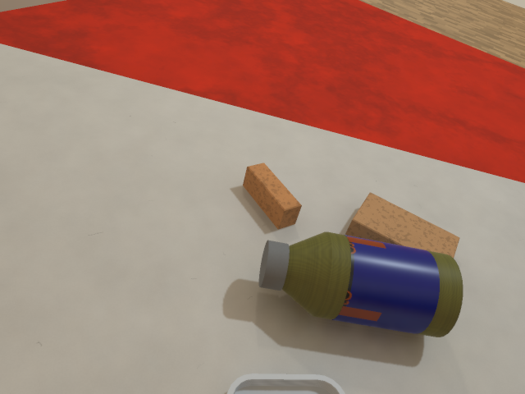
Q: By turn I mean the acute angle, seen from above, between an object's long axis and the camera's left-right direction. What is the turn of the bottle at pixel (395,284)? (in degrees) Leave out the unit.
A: 3
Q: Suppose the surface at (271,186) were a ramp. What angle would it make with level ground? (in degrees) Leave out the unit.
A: 1
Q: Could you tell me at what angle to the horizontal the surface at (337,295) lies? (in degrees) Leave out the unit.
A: 65
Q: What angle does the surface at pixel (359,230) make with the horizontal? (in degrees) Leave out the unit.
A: 90
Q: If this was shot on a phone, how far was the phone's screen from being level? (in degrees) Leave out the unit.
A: 50
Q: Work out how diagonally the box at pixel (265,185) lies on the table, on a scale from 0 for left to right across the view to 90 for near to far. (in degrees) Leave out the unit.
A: 57
